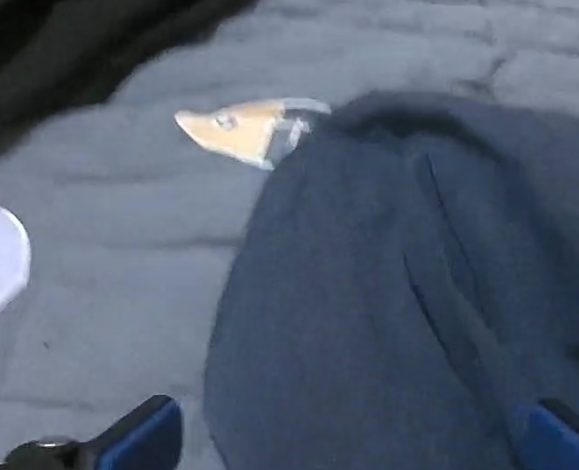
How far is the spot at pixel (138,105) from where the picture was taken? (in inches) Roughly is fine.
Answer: 13
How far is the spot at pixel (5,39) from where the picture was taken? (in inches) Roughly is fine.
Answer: 11
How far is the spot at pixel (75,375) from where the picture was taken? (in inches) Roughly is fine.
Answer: 9
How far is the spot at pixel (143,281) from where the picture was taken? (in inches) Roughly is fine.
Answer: 10
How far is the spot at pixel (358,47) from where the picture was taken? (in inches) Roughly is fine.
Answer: 14
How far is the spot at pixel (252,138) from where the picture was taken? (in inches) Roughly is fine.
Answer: 12
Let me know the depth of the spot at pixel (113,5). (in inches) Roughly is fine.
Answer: 13
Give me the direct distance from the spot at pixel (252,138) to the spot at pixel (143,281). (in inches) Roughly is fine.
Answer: 4
